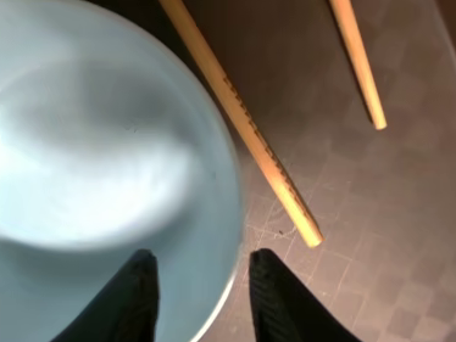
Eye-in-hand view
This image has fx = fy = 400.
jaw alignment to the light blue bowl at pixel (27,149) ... left by 6 cm / up by 1 cm
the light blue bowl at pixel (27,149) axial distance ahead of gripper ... 5 cm
